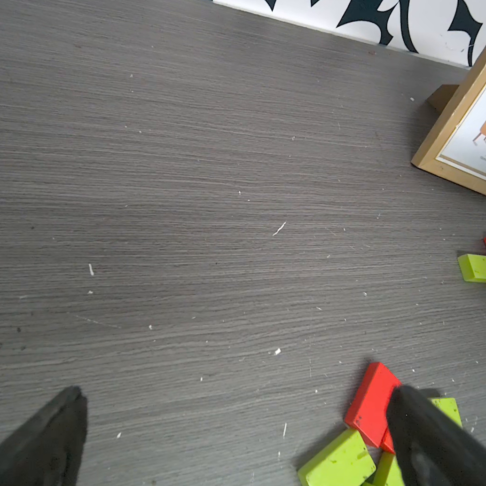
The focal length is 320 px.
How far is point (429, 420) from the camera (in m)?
0.08
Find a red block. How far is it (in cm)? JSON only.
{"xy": [366, 416], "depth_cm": 27.2}
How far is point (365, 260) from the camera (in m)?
0.36
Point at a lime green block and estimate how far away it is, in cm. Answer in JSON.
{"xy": [334, 473], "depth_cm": 24.7}
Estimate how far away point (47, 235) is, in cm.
26.8
